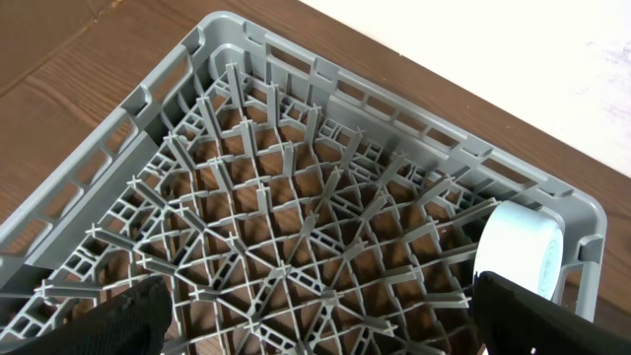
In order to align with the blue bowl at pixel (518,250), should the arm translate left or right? Right.
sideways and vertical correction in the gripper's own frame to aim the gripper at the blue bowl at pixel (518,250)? 18.8 cm to the right / 12.0 cm down.
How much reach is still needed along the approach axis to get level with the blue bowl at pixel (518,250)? Approx. 16.7 cm.
